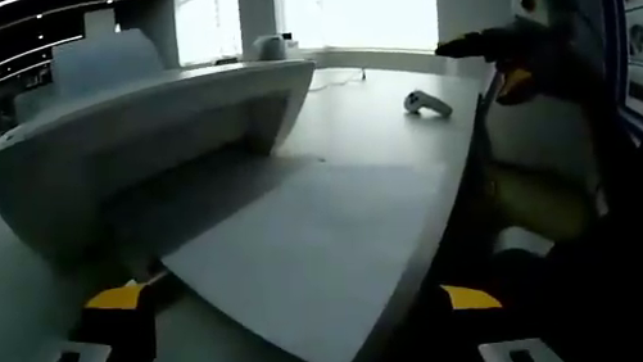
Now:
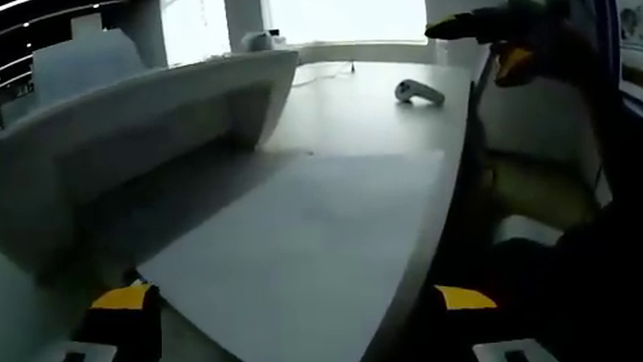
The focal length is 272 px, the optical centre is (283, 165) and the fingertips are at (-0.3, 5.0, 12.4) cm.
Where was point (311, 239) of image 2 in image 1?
[322, 240]
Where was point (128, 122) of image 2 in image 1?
[156, 126]
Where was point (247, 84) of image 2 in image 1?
[265, 92]
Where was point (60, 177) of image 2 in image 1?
[85, 174]
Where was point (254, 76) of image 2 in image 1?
[273, 85]
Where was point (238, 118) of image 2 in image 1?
[256, 124]
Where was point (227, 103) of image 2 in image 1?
[246, 109]
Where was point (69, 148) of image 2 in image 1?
[94, 147]
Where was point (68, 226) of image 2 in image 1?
[92, 220]
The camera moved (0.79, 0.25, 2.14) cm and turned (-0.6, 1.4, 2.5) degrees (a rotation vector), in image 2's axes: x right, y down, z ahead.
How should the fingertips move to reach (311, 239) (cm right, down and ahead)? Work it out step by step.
Match in image 1: (322, 240)
Lens distortion: small
Without the rotation = (322, 240) rotated by (0.6, -1.4, -2.5) degrees = (318, 235)
Disparity in x = 318 - 311 = 7 px, too small to triangulate
Depth ≈ 16.1 cm
Right of the camera = (x - centre x) · depth / focal length = (311 - 283) · 16.1 / 272 = 1.7 cm
Down from the camera = (y - centre y) · depth / focal length = (239 - 165) · 16.1 / 272 = 4.4 cm
From the fingertips = (right, down, depth) - fingertips = (1.7, 4.4, 16.1) - (-0.3, 5.0, 12.4) = (2.0, -0.6, 3.7) cm
Is that point where the fingertips would close? no
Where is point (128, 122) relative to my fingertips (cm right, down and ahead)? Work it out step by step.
Match in image 1: (156, 126)
Lens distortion: too large to triangulate
Depth ≈ 18.6 cm
Right of the camera ≈ -12.1 cm
Down from the camera ≈ -3.4 cm
From the fingertips = (right, down, depth) - fingertips = (-12.1, -3.4, 18.6) - (-0.3, 5.0, 12.4) = (-11.8, -8.4, 6.2) cm
Is that point where the fingertips would close? no
